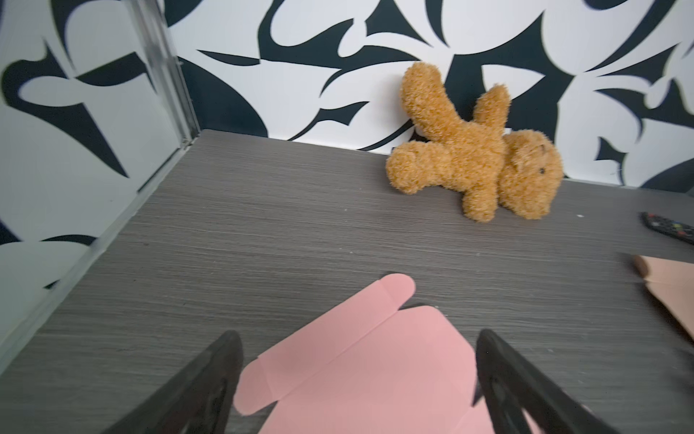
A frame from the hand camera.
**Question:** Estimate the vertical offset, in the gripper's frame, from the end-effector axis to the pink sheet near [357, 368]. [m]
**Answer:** Down 0.15 m.

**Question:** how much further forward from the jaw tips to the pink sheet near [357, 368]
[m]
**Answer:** 0.08 m.

